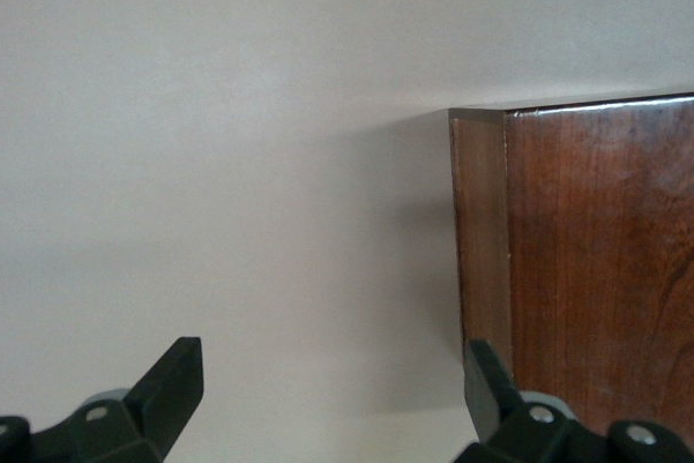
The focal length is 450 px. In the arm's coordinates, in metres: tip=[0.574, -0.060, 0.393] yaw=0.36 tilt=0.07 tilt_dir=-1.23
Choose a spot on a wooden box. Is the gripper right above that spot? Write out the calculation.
Wooden box: pixel (612, 258)
Where the gripper would land: (353, 193)
Offset right in the image ≈ 0.208 m
Offset up in the image ≈ -0.024 m
Image right, in the arm's axes = (cos(yaw), sin(yaw)) = (cos(0.36), sin(0.36)) = (0.936, 0.352)
Image up, in the arm's axes = (-sin(yaw), cos(yaw)) = (-0.352, 0.936)
Move = offset right × image right + offset up × image up = 0.208 × (0.936, 0.352) + (-0.024) × (-0.352, 0.936) = (0.203, 0.051) m
New position = tip + move = (0.574, -0.060) + (0.203, 0.051) = (0.777, -0.009) m
Length of the move = √(0.203² + 0.051²) = 0.209 m
Lined up (within 0.02 m)? 0.209 ≥ 0.02, so no
